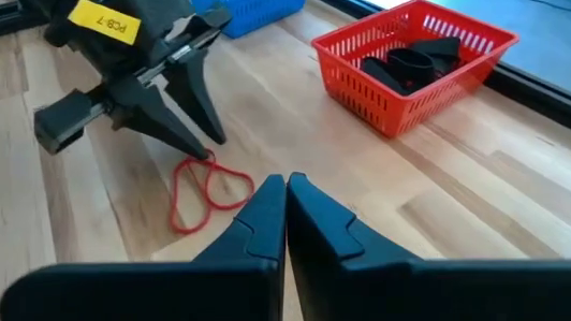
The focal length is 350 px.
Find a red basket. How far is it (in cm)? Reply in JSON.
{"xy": [419, 20], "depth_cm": 37.1}
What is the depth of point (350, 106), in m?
0.33
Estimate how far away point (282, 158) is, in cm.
29.5
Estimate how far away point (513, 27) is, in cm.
207.5
